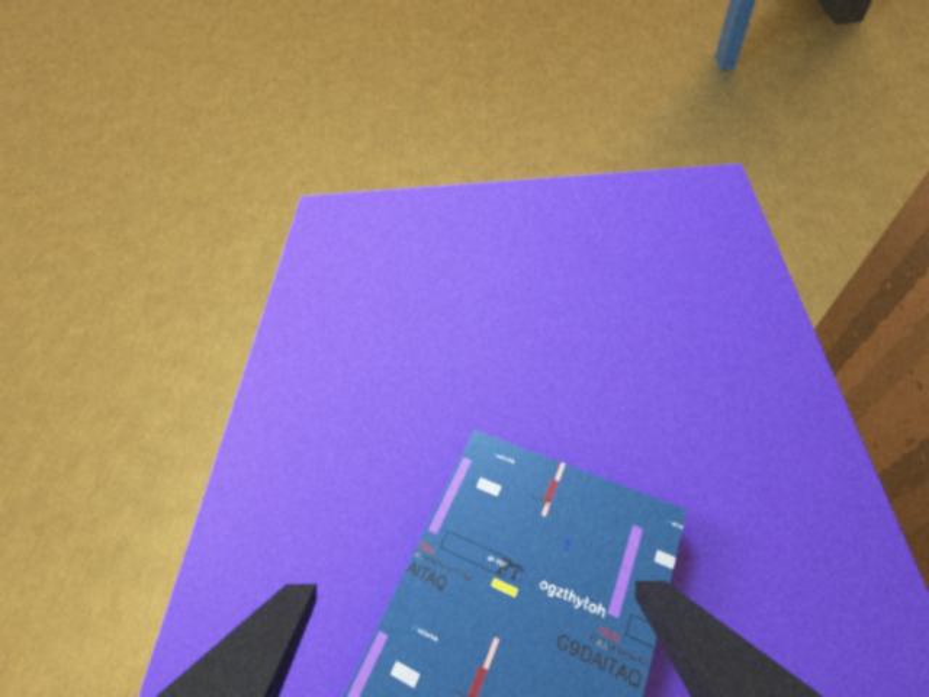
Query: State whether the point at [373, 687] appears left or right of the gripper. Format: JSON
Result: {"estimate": "left"}
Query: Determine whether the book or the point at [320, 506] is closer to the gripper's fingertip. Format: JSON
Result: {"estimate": "book"}
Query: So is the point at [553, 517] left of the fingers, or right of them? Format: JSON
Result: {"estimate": "right"}
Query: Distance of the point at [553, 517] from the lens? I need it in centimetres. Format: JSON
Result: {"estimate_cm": 38.2}
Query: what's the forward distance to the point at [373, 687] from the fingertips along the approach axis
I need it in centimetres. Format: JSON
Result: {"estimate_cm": 20.8}
